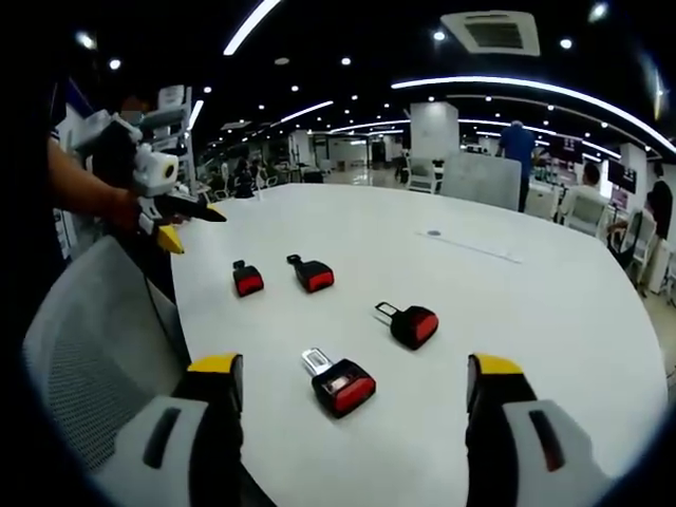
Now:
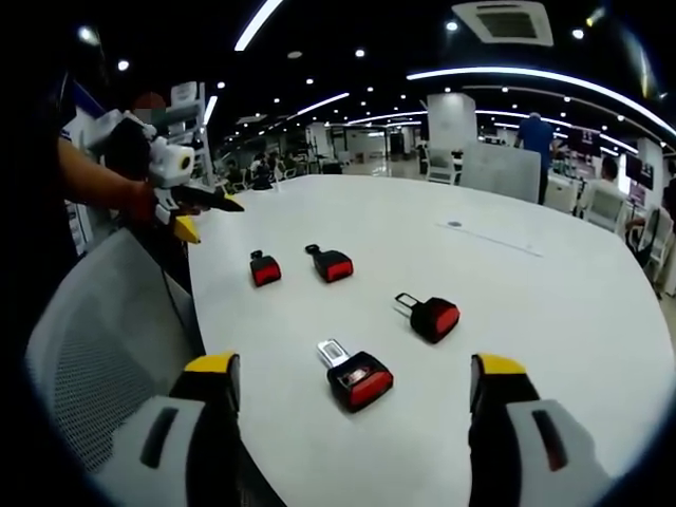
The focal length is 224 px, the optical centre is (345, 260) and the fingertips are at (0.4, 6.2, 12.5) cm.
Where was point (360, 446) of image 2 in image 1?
[347, 450]
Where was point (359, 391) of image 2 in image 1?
[343, 397]
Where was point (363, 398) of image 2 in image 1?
[348, 404]
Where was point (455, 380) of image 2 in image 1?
[437, 385]
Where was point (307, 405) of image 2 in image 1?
[294, 411]
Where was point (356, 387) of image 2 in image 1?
[340, 393]
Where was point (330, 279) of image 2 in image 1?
[311, 289]
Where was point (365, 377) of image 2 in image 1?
[349, 384]
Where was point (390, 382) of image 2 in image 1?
[373, 388]
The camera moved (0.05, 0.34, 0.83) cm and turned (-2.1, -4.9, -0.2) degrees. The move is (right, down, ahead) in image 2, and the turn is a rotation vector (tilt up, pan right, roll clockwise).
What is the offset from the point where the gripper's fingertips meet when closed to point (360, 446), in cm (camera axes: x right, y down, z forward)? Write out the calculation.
Match in image 1: (347, 450)
Lens distortion: too large to triangulate
Estimated depth ≈ 13.8 cm
Right of the camera ≈ 1.2 cm
Down from the camera ≈ 15.5 cm
Offset = (right, down, depth) - fingertips = (1.2, 15.5, 13.8) - (0.4, 6.2, 12.5) = (0.8, 9.3, 1.3) cm
If I closed now, would that point be between the fingertips? no
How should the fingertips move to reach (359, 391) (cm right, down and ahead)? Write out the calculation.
Match in image 1: (343, 397)
Lens distortion: too large to triangulate
Estimated depth ≈ 16.5 cm
Right of the camera ≈ 1.2 cm
Down from the camera ≈ 11.0 cm
Offset = (right, down, depth) - fingertips = (1.2, 11.0, 16.5) - (0.4, 6.2, 12.5) = (0.8, 4.8, 4.0) cm
If I closed now, would that point be between the fingertips? no
